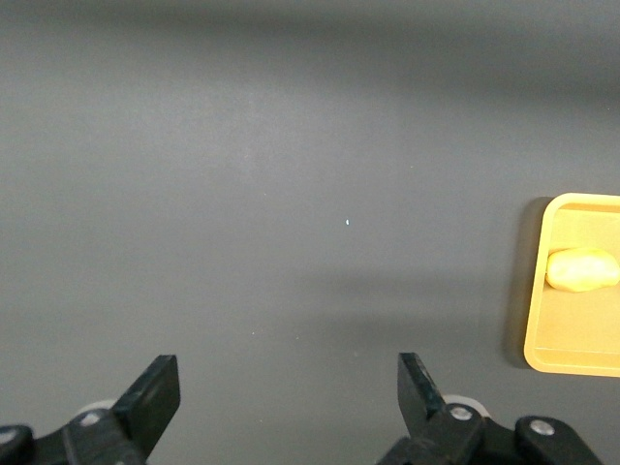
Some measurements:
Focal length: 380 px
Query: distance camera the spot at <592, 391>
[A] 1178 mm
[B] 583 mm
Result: [B]
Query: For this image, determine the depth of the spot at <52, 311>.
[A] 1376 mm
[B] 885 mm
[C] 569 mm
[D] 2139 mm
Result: [C]
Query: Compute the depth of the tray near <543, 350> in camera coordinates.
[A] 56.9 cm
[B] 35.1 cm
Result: [A]
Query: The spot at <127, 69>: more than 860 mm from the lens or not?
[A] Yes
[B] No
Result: [B]
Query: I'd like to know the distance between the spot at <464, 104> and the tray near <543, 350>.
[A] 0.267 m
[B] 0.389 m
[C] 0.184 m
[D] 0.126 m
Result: [B]
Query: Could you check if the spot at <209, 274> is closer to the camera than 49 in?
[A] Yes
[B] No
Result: [A]
